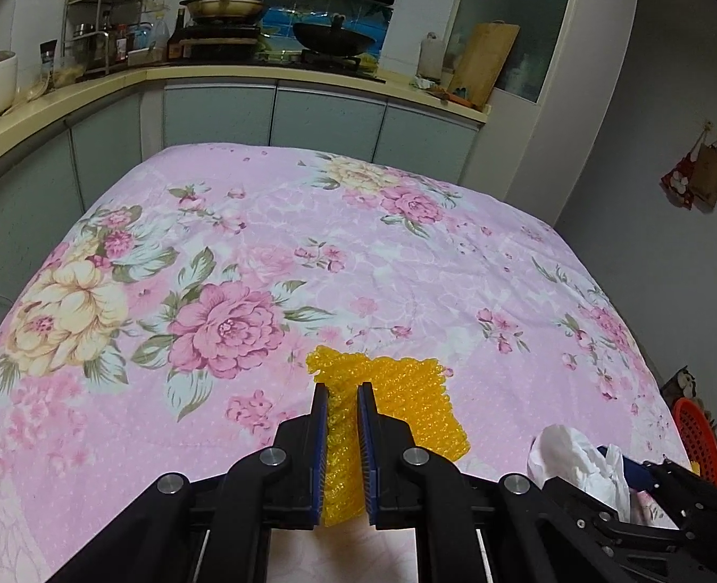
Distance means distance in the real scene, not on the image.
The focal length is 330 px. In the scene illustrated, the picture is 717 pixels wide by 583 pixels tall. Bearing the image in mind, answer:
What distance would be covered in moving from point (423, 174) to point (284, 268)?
108.2 cm

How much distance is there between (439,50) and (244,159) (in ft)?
4.706

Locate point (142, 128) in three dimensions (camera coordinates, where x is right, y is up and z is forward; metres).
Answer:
(-0.692, 0.554, 0.805)

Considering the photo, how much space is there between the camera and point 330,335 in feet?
0.692

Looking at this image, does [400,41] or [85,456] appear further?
[400,41]

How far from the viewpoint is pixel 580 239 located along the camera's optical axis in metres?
2.043

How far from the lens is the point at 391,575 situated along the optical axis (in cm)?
10.7

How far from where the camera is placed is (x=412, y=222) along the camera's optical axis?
13.94 inches

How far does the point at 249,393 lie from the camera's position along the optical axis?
0.543 ft

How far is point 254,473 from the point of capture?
0.208ft

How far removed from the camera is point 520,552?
0.041m

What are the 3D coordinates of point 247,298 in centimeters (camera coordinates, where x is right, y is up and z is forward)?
(-7.6, -0.4, 21.5)

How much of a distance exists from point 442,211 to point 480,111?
3.160ft

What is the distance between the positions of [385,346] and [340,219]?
0.509ft

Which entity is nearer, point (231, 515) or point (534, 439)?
point (231, 515)

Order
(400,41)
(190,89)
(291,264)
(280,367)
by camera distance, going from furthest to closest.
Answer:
(400,41), (190,89), (291,264), (280,367)

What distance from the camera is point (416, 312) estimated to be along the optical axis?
24.9 centimetres

